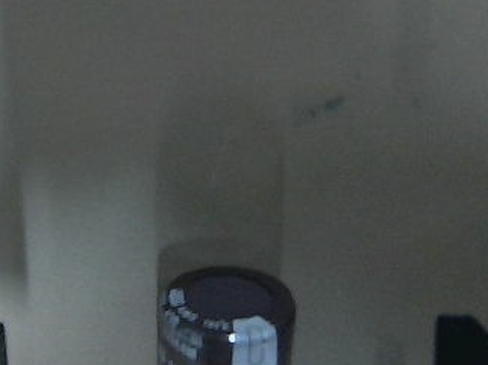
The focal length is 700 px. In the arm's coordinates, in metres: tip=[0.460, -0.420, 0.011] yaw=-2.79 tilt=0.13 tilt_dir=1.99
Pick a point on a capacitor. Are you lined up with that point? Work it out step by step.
Capacitor: at (225, 315)
Spot straight below the gripper: (214, 335)
Gap right in the picture ≈ 0.001 m
Gap up in the picture ≈ 0.011 m
Picture right, in the arm's axes = (cos(yaw), sin(yaw)) = (cos(-2.79), sin(-2.79)) = (-0.939, -0.344)
Picture up, in the arm's axes = (-sin(yaw), cos(yaw)) = (0.344, -0.939)
Move = gap right × picture right + gap up × picture up = 0.001 × (-0.939, -0.344) + 0.011 × (0.344, -0.939) = (0.003, -0.011) m
Goal = tip + move = (0.460, -0.420) + (0.003, -0.011) = (0.463, -0.431) m
Distance to move = √(0.003² + (-0.011)²) = 0.011 m
Lined up (within 0.02 m)? 0.011 < 0.02, so yes
